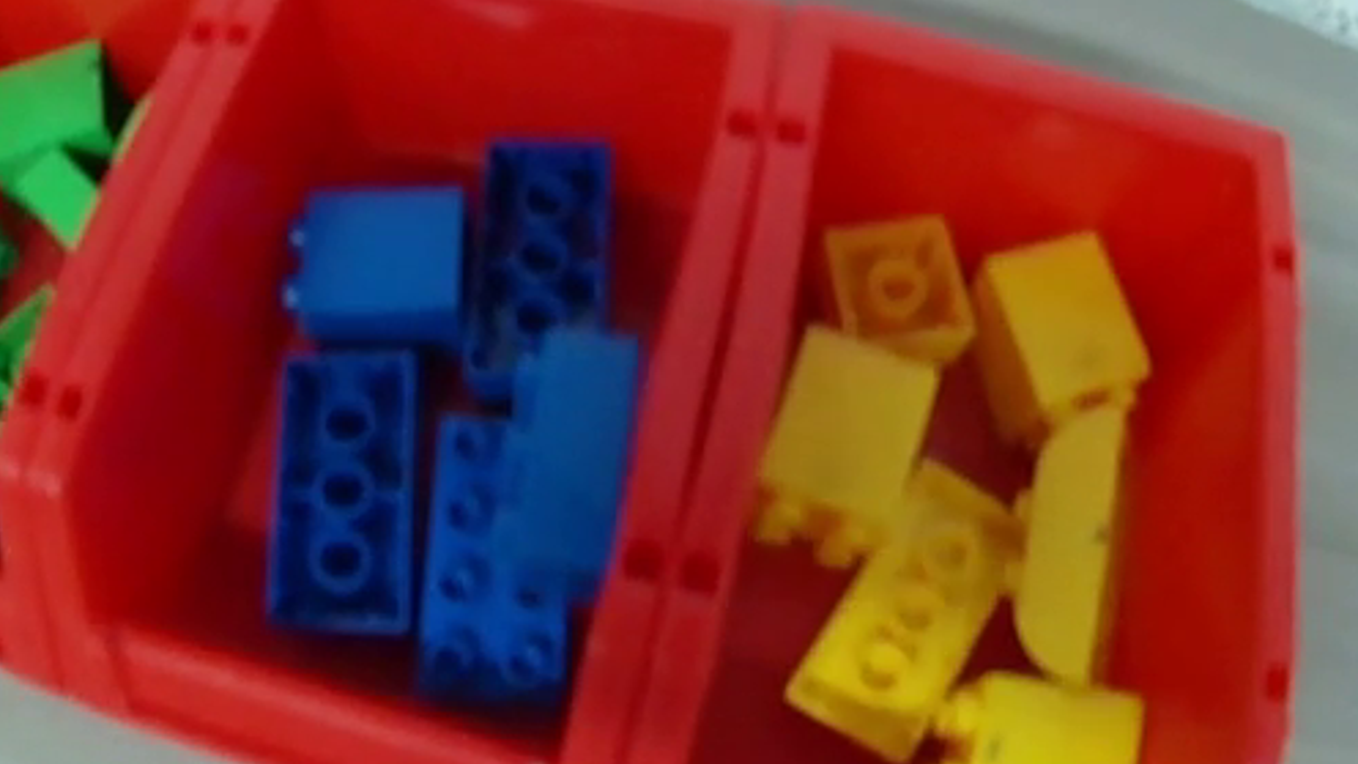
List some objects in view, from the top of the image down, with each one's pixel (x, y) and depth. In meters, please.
1. green toy brick: [53, 184]; 0.280 m
2. blue toy brick: [543, 264]; 0.277 m
3. blue toy brick: [373, 266]; 0.263 m
4. yellow toy brick: [899, 286]; 0.271 m
5. yellow toy brick: [1058, 338]; 0.249 m
6. yellow toy brick: [850, 428]; 0.242 m
7. blue toy brick: [568, 444]; 0.219 m
8. blue toy brick: [340, 549]; 0.247 m
9. yellow toy brick: [1066, 568]; 0.226 m
10. blue toy brick: [491, 631]; 0.240 m
11. yellow toy brick: [902, 633]; 0.239 m

